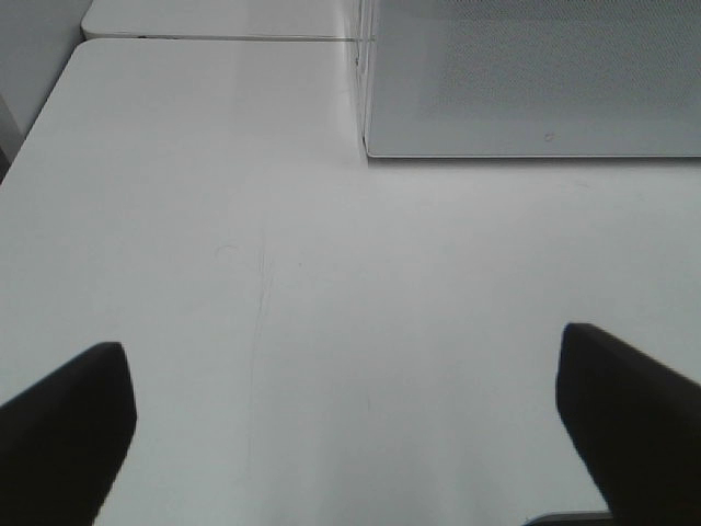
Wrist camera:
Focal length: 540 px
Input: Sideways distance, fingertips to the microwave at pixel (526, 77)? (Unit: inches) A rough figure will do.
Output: 6in right.
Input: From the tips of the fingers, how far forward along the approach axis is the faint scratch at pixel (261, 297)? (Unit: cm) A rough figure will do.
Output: 29cm or so.
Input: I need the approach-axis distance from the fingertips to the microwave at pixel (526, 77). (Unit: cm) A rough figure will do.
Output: Around 39cm to go.
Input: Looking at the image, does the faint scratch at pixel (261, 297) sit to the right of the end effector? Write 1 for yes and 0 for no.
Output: 0
